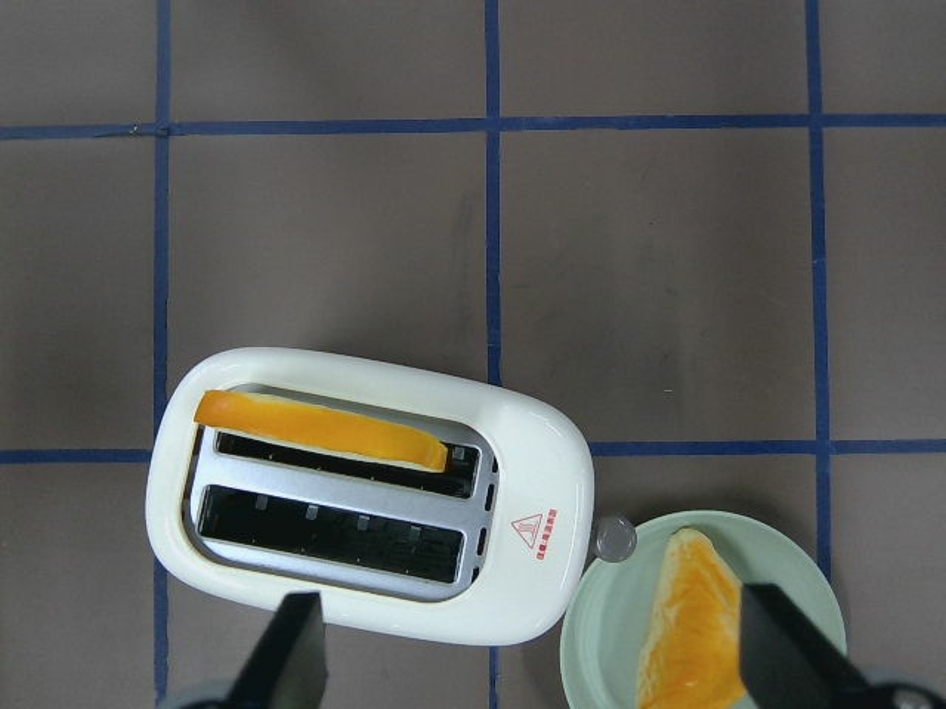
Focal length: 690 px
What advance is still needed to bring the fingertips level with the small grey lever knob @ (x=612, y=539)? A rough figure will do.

Around 7 inches to go.

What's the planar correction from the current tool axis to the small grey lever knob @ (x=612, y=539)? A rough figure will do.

Shift 2 inches right and 2 inches down.

